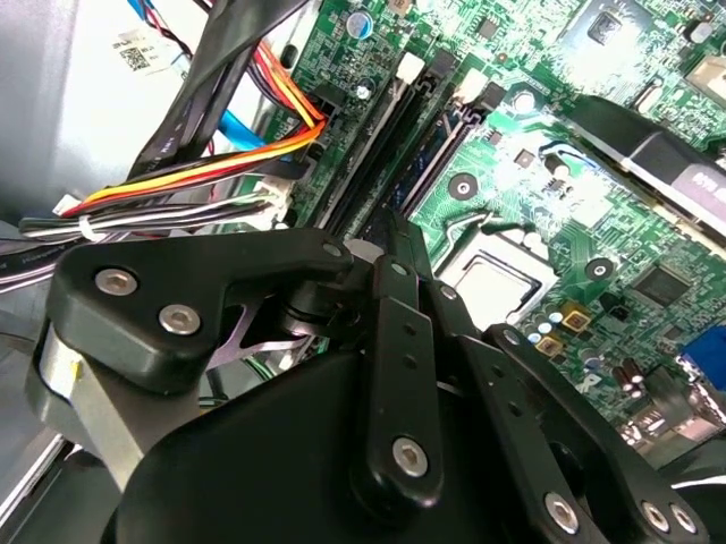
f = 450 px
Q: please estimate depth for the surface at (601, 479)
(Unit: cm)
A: 8.7 cm.
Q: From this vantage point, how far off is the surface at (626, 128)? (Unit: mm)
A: 113 mm.
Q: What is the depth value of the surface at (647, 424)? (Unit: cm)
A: 24.1 cm.
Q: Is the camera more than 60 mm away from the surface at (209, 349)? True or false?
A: True.
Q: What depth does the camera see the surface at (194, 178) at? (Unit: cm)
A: 13.6 cm.
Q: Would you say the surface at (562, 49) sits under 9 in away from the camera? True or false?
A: True.
